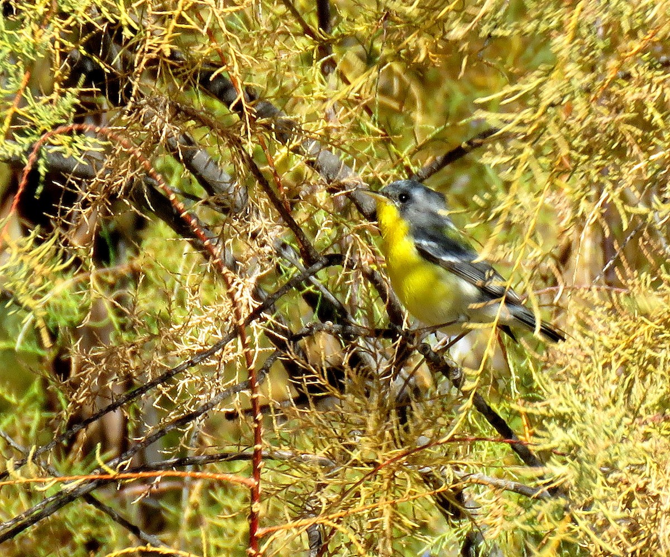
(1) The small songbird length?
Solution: 103 millimeters
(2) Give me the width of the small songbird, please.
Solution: 38 millimeters
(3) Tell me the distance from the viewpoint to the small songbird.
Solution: 487 millimeters
